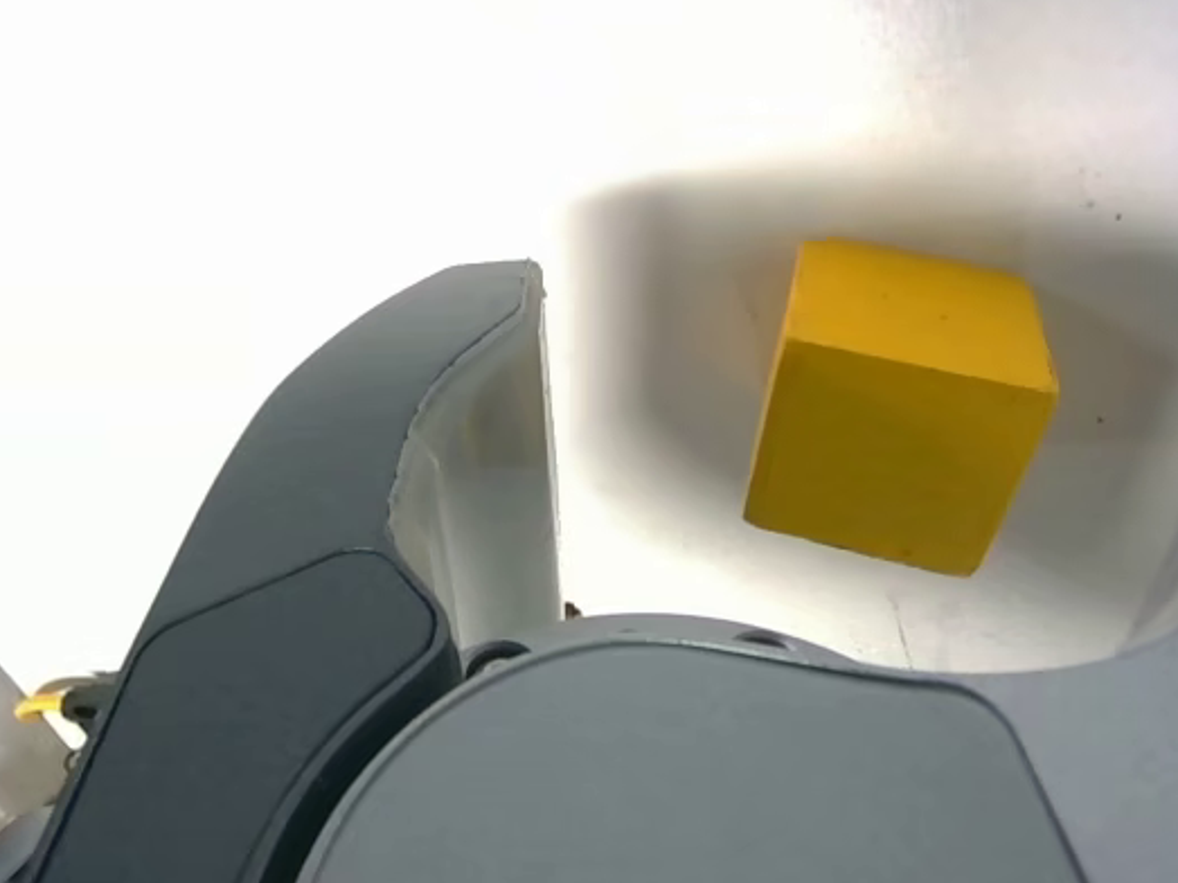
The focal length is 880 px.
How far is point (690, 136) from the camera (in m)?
0.165
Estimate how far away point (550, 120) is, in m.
0.173
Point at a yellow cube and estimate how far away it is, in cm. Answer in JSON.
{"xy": [915, 384], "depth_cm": 13.4}
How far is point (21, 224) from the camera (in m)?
0.239
